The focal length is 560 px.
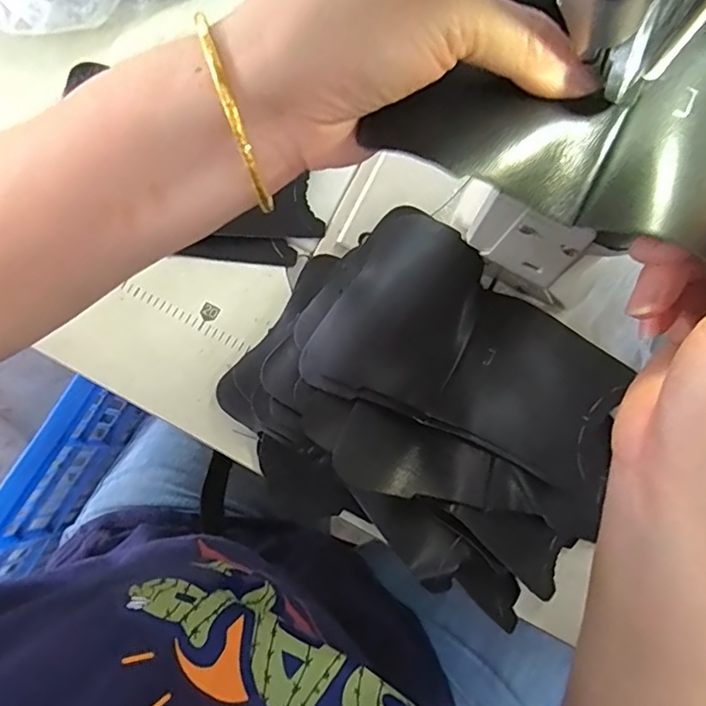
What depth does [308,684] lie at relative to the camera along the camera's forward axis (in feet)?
0.697

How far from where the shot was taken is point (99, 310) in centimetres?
36.7

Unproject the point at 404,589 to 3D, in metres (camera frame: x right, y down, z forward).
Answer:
(0.043, 0.198, 0.468)

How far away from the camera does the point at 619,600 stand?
215mm

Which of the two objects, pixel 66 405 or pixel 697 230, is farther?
pixel 66 405

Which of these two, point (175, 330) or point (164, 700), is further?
point (175, 330)

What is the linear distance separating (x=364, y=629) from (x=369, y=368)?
193 mm

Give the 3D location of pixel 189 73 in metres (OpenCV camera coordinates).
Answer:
(-0.048, -0.082, 0.164)

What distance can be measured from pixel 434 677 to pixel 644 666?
24.8 cm

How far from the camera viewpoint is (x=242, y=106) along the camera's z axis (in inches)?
6.52

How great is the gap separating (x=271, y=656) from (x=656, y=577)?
14.3 centimetres

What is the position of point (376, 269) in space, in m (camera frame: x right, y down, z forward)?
(0.014, -0.050, 0.331)

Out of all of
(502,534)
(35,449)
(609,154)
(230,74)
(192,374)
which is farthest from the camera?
(35,449)

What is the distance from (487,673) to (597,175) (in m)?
0.399

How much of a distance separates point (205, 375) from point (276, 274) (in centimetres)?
8.1

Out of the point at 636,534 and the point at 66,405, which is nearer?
the point at 636,534

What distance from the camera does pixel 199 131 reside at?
0.176 meters

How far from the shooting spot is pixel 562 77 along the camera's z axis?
0.173 meters

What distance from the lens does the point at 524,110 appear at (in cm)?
18.2

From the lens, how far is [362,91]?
16.4 cm

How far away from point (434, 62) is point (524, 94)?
36 millimetres

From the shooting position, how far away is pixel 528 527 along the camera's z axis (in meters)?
0.311

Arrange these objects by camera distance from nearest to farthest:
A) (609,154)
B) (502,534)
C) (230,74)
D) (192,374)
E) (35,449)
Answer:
(230,74)
(609,154)
(502,534)
(192,374)
(35,449)
